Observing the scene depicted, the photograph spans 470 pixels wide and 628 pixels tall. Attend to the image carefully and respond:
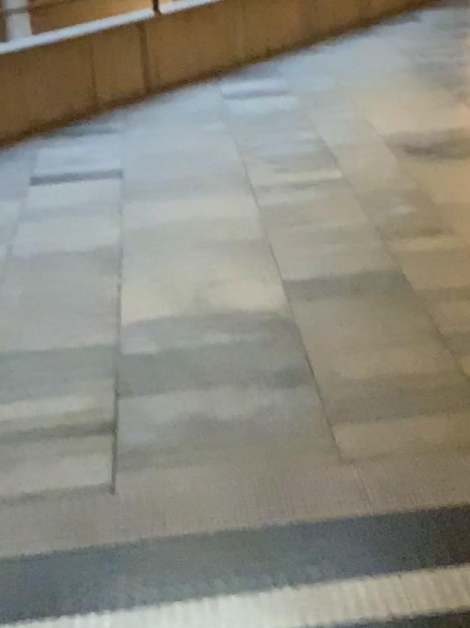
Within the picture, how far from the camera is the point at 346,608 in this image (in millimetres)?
2578

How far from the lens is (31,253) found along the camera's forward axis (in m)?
4.78

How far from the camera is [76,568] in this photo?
2.82 m

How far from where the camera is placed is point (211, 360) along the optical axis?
381 cm

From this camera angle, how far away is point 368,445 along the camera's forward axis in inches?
128

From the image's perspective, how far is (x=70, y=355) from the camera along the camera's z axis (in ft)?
12.8

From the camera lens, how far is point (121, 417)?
3503 mm

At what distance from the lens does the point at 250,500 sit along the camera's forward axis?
9.91 ft

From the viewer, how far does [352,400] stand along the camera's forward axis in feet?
11.5
